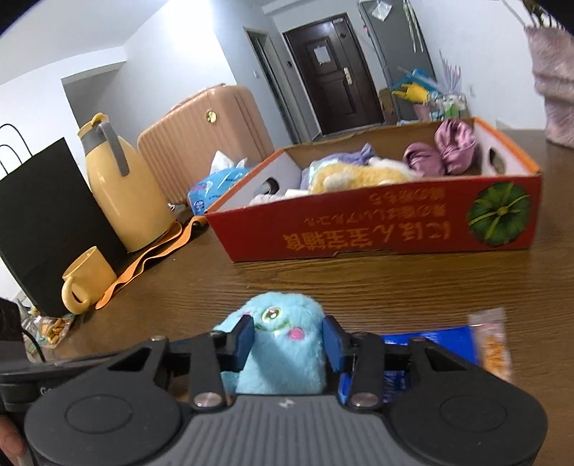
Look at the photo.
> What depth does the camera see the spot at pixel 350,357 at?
85 mm.
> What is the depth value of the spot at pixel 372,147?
348 mm.
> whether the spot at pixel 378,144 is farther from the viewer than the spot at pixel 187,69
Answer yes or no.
No.
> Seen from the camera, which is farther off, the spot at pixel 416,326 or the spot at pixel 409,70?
The spot at pixel 409,70.
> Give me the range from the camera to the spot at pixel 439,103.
1424 mm.
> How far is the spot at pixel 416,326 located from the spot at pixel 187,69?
3206 mm.
